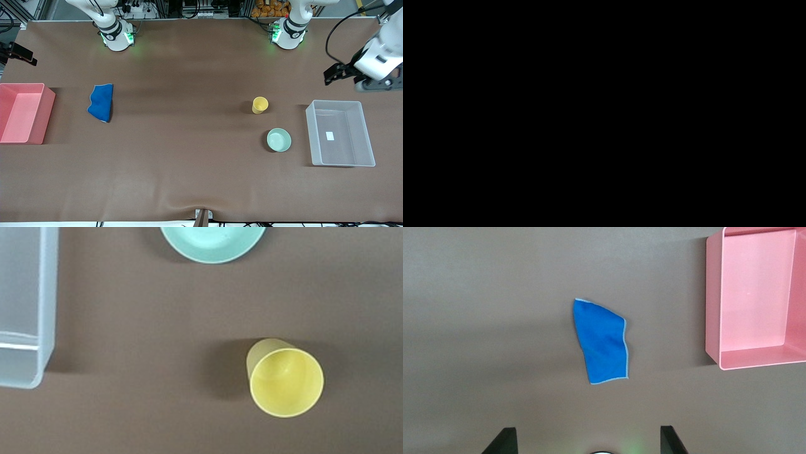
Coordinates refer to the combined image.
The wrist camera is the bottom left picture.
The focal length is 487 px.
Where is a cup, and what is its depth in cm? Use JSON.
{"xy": [285, 378], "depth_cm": 57.8}
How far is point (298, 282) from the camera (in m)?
0.570
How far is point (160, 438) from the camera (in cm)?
61.9
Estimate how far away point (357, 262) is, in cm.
56.1
